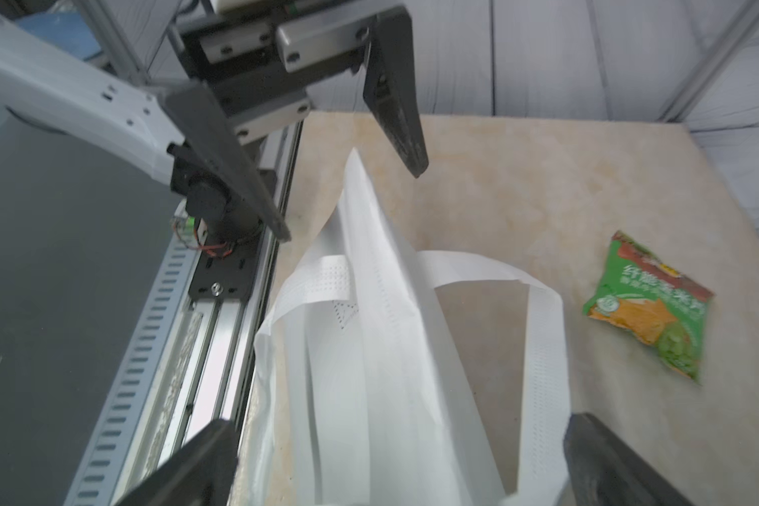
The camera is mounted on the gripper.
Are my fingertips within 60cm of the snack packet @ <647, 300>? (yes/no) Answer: Yes.
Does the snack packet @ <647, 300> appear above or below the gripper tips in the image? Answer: Above.
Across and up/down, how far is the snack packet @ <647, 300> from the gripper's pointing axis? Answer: Right by 28.4cm, down by 15.0cm.
